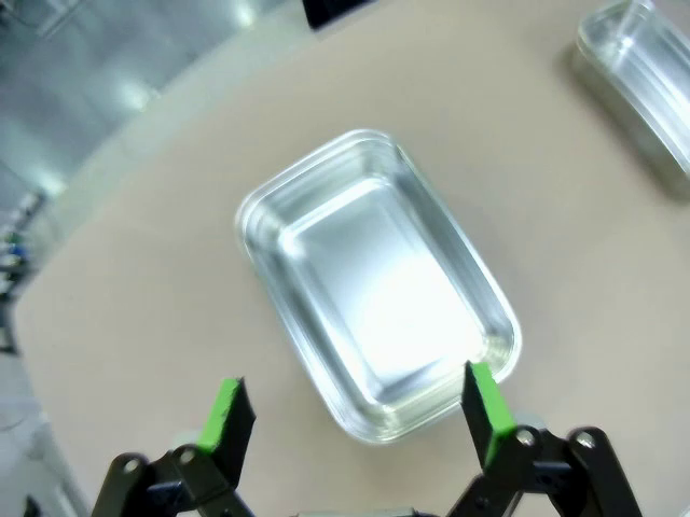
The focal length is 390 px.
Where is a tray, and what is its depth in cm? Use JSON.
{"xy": [386, 298], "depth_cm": 29.7}
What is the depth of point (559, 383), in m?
0.27
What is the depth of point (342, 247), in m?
0.31
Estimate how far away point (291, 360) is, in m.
0.30
